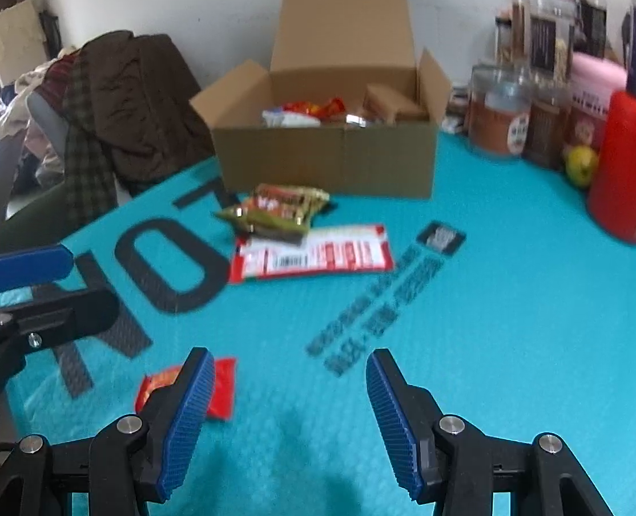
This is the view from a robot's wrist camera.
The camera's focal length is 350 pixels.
camera-to-point at (13, 415) distance	0.186 meters
camera range to the point at (164, 203)	0.397 meters
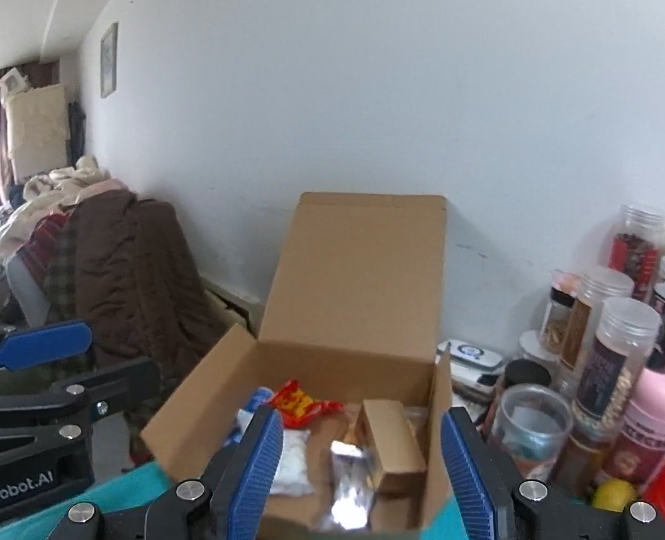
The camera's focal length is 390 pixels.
camera-to-point at (545, 188) distance	0.435 meters
camera range to the point at (433, 293)	0.484 meters
